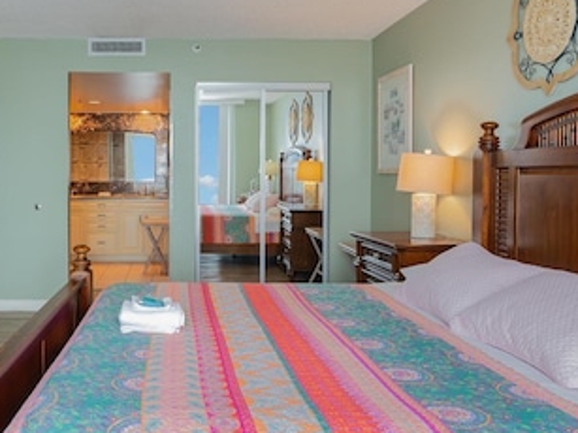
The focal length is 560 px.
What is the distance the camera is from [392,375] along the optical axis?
1679 mm

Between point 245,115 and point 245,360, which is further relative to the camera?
point 245,115

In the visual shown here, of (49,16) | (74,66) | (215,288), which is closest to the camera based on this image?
(215,288)

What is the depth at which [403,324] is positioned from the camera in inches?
90.0

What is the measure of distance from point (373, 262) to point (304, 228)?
1568mm

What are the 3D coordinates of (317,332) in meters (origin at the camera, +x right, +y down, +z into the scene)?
(0.08, 0.42, 2.11)

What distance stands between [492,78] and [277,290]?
5.76 feet

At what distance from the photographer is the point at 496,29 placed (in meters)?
3.42

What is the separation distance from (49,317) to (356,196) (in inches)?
151

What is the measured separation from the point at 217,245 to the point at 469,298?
3.36m

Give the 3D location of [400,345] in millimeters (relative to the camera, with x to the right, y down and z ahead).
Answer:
(346, 425, 2001)

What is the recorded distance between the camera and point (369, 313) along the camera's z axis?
2.46 metres

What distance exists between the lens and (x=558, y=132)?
275 centimetres

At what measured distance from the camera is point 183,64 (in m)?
4.94

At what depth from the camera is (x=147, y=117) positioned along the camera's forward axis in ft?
26.3

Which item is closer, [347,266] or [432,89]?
[432,89]

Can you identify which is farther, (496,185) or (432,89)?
(432,89)

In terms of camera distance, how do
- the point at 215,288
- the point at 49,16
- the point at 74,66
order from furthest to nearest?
the point at 74,66, the point at 49,16, the point at 215,288

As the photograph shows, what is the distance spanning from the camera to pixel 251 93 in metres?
5.18

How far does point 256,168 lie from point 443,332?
3369 mm

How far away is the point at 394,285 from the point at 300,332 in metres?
1.06

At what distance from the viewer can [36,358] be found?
1.73m

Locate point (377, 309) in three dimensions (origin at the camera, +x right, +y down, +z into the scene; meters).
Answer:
(0.35, 0.39, 2.54)
